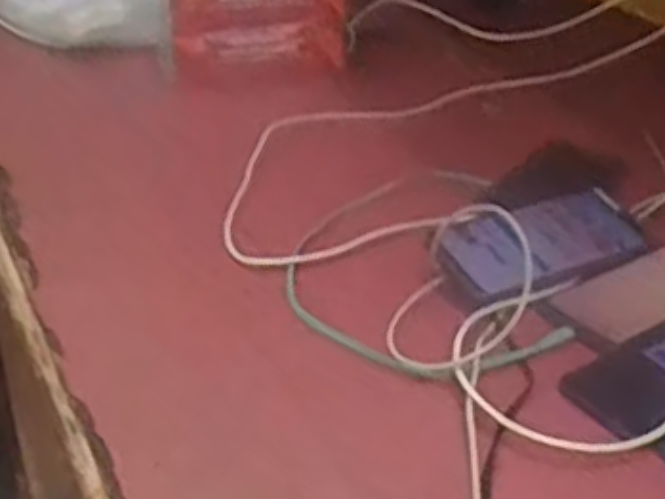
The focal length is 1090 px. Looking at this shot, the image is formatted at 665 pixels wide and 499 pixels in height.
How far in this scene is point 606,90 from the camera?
3.701 ft

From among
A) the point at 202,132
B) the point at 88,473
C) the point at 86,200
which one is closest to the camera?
the point at 88,473

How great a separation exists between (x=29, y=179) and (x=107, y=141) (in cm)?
8.9

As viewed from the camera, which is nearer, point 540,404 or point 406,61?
point 540,404

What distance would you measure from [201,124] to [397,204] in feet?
0.873

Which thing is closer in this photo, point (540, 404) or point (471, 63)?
point (540, 404)

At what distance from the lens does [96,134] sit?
3.460ft

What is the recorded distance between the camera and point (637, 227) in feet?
2.722

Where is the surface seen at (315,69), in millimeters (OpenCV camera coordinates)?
(-17, -184, 1131)

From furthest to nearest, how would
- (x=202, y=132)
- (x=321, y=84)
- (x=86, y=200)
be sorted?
(x=321, y=84), (x=202, y=132), (x=86, y=200)

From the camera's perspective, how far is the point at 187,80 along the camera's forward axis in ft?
3.605

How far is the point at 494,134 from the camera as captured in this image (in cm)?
108.1

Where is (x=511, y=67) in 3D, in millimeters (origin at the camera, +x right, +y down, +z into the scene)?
(193, -196, 1182)

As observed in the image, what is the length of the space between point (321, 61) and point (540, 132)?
23.5 cm

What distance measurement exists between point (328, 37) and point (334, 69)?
1.59 inches

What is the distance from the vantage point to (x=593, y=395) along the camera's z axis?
0.672m

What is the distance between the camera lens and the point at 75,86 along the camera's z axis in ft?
3.699

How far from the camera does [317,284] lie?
793mm

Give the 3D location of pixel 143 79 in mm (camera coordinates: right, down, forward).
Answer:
(-194, -175, 1140)

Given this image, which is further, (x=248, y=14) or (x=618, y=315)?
(x=248, y=14)

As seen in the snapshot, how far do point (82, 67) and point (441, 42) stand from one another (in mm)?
378

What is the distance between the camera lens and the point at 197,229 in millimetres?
899

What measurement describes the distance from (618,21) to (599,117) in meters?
0.097
